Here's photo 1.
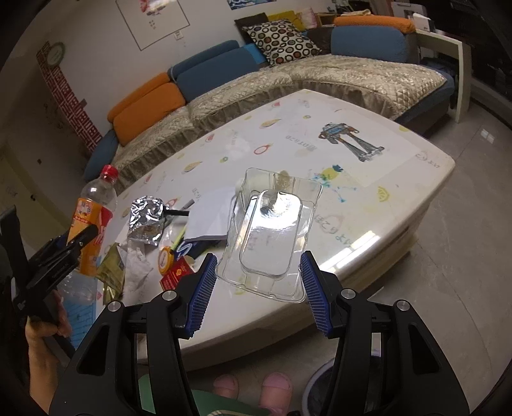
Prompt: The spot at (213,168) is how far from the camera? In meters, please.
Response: 0.522

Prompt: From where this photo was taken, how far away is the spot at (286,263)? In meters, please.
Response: 0.157

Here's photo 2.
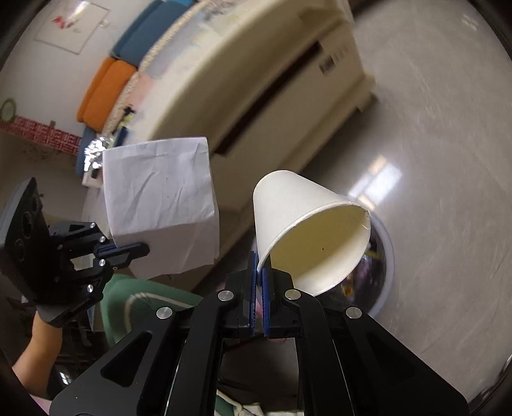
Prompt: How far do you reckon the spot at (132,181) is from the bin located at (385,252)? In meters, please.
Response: 0.313

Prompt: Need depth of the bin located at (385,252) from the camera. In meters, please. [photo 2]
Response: 0.220

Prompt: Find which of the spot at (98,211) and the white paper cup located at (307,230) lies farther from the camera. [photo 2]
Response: spot at (98,211)

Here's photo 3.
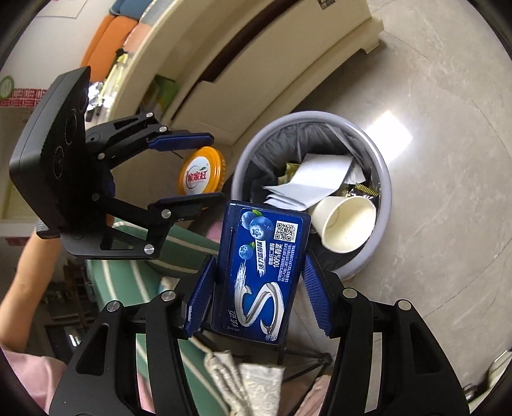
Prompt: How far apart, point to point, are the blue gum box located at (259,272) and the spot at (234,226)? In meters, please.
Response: 0.029

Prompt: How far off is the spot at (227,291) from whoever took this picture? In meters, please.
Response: 0.106

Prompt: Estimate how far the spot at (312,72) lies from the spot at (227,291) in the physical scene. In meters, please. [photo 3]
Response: 0.479

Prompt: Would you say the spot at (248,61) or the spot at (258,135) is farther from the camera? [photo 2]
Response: spot at (258,135)

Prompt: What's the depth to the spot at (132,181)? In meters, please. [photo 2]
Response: 0.165

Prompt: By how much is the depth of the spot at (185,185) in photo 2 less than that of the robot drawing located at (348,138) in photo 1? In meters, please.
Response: 0.226

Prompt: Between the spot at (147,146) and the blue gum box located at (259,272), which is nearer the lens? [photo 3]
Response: blue gum box located at (259,272)

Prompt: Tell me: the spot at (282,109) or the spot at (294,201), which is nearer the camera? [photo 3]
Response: spot at (294,201)

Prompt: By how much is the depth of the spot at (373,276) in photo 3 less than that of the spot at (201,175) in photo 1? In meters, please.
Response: 0.145

